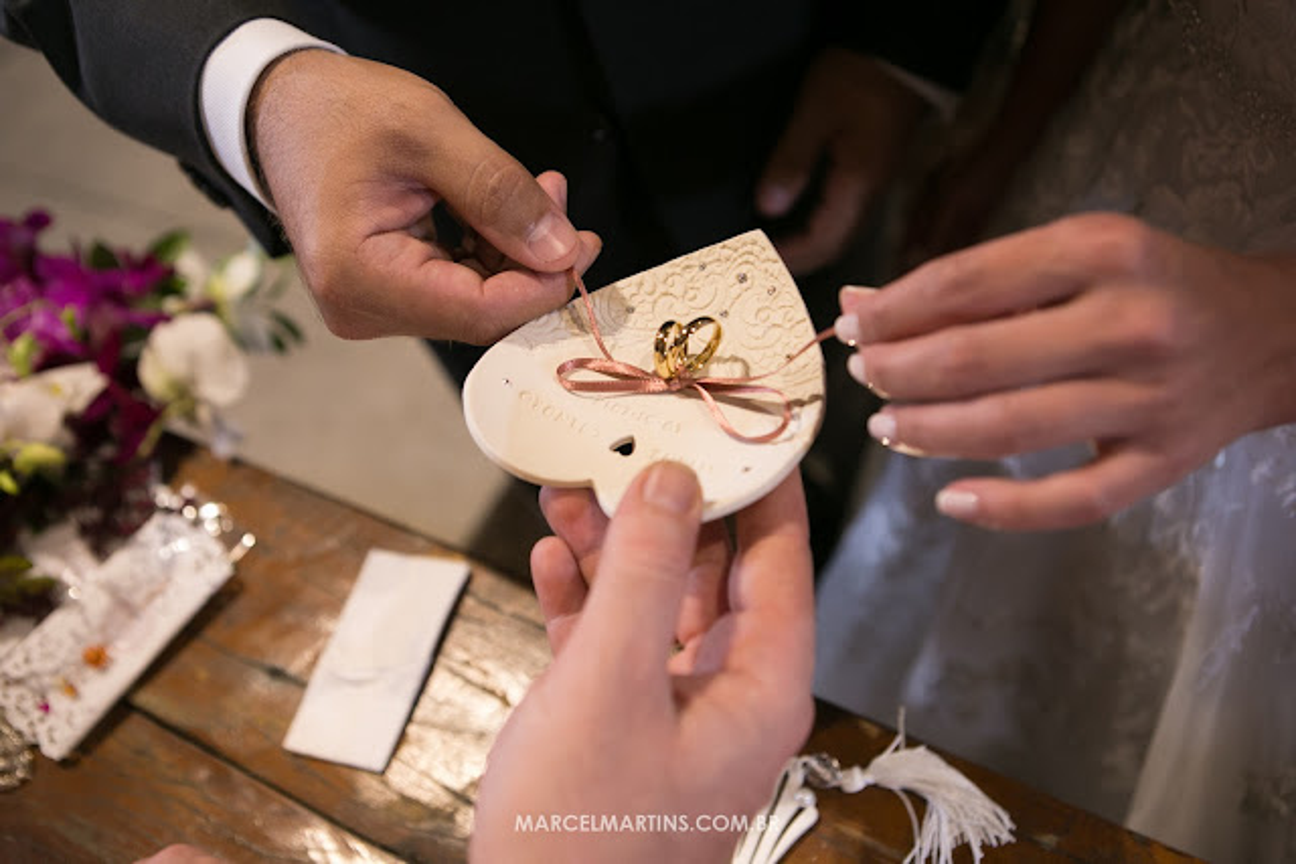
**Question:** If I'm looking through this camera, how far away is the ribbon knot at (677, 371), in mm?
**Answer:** 312 millimeters

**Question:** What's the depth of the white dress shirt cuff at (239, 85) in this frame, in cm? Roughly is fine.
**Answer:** 32 centimeters

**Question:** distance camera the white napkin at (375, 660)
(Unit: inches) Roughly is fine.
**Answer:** 15 inches

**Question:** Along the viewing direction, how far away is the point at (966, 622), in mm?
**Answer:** 425 millimeters

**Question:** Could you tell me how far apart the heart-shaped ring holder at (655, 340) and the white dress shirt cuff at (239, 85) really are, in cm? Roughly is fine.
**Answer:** 16 centimeters

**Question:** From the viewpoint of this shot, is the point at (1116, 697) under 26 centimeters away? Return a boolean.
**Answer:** false

